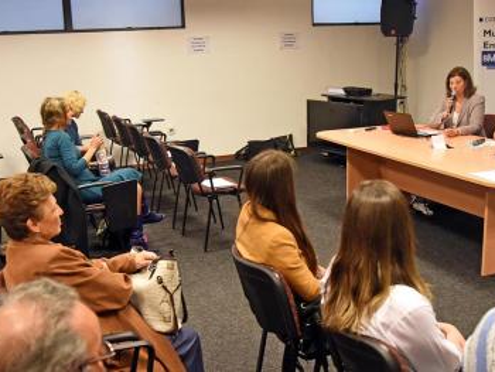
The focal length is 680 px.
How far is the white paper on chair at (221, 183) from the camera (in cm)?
490.6
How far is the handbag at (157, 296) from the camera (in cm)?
234.0
